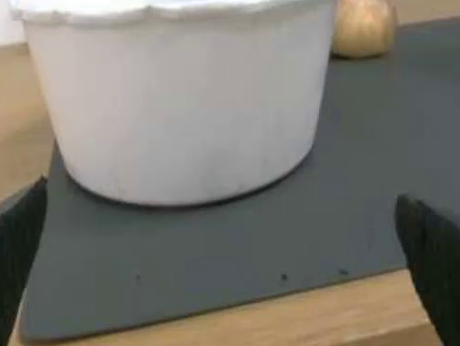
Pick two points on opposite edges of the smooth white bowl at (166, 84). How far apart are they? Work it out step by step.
Physical size ≈ 17.1 cm
Edges: (46, 105), (328, 58)
Size in pixels = √((328 - 46)² + (105 - 58)²) = 286 px
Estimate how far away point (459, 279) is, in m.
0.096
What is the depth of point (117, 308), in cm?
21.1
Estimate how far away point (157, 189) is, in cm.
26.0
